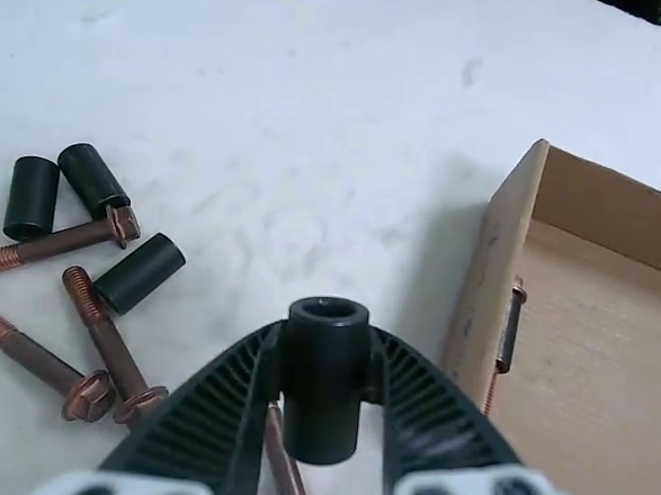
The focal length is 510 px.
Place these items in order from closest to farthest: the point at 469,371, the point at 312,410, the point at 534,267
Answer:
the point at 312,410 < the point at 469,371 < the point at 534,267

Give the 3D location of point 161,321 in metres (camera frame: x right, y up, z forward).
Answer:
(-0.071, -0.031, 0.217)

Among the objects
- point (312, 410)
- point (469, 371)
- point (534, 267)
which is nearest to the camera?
point (312, 410)

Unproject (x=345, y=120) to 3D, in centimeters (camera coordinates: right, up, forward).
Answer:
(0.8, 6.9, 27.7)

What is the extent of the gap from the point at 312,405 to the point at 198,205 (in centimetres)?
14.7

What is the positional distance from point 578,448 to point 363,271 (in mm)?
120

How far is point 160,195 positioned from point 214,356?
0.269ft

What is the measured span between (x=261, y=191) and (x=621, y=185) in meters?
0.167

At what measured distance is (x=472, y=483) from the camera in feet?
0.249

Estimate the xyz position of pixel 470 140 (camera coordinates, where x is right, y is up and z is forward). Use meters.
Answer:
(0.079, 0.061, 0.286)

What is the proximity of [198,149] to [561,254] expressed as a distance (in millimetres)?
191

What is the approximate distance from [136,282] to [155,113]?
0.320 ft

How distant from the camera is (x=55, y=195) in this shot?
0.227m

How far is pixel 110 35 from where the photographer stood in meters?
0.279

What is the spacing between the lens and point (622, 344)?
0.242 m

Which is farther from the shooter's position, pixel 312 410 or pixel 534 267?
pixel 534 267

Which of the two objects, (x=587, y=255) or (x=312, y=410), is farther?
(x=587, y=255)

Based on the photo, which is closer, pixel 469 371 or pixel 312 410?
pixel 312 410

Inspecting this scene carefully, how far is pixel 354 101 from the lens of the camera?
284 mm

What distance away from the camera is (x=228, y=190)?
248 mm

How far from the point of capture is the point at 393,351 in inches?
4.70

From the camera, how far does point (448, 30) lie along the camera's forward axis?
0.322 m

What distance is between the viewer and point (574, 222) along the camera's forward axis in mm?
256
